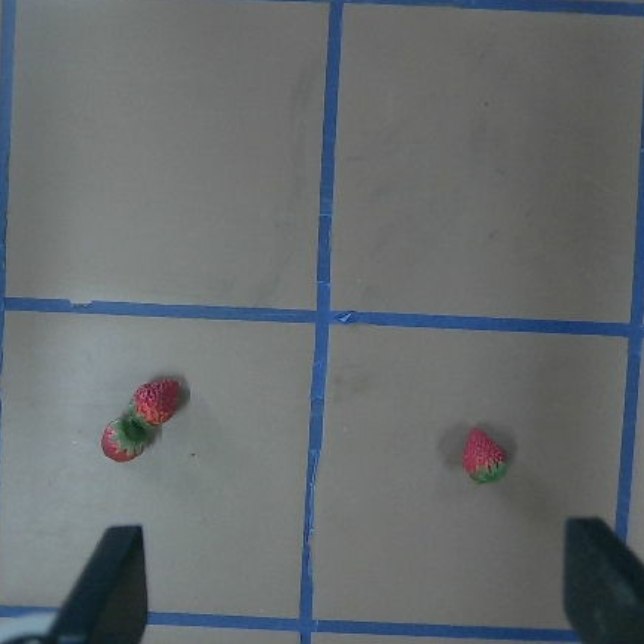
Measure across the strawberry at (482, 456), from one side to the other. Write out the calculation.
True size ≈ 2.9 cm
Edges: (468, 472), (496, 443)
Apparent size = √((496 − 468)² + (472 − 443)²) = 40 px
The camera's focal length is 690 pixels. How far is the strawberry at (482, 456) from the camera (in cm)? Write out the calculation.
Distance = focal length × true size / apparent size = 690 × 2.9 / 40 = 50.0 cm
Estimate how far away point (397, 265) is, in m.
0.513
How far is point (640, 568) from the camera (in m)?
0.123
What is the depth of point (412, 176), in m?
0.511
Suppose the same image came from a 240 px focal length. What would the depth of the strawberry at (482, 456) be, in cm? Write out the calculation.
Distance = focal length × true size / apparent size = 240 × 2.9 / 40 = 17.4 cm
